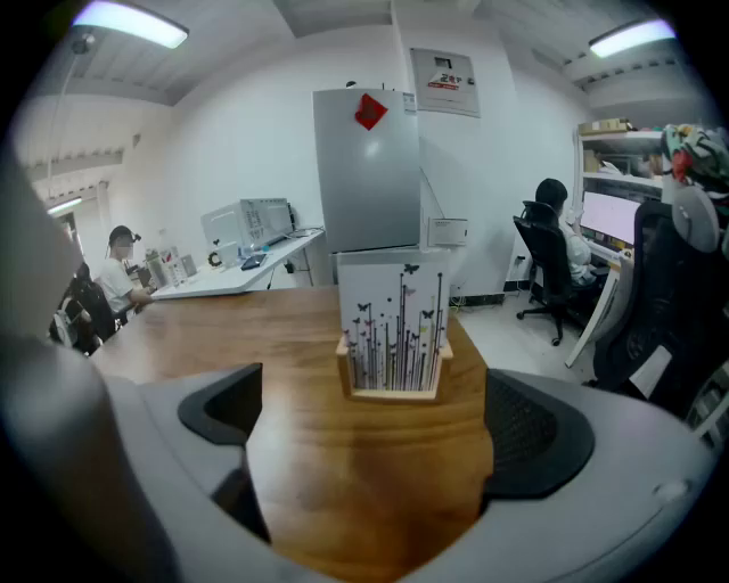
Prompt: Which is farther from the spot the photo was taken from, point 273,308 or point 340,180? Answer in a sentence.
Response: It would be point 340,180.

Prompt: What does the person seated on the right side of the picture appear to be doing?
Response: Working at a computer

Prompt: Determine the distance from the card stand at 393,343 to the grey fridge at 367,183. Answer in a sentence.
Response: I'd say 86.4 centimetres.

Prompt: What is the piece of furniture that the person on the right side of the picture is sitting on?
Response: It is a black office chair.

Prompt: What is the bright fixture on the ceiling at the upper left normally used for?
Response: It is normally used for lighting the room.

